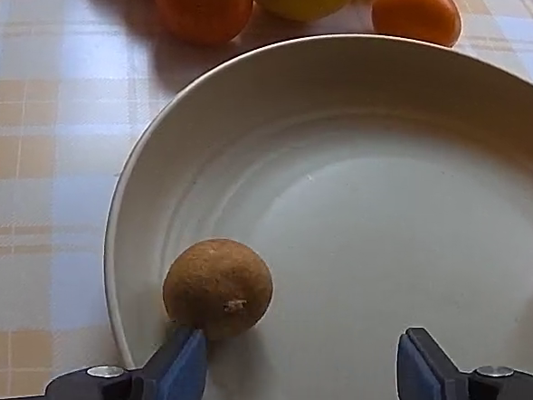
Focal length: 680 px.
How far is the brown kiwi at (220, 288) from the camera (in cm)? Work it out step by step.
True span ≈ 2.7 cm
Edge pixels: (171, 265), (265, 310)
Apparent span = √((265 − 171)² + (310 − 265)²) = 104 px
Distance = focal length × true span / apparent span = 680 × 2.7 / 104 = 17.7 cm
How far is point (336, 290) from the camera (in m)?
0.21
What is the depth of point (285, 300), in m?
0.20
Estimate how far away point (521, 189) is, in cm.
25.0
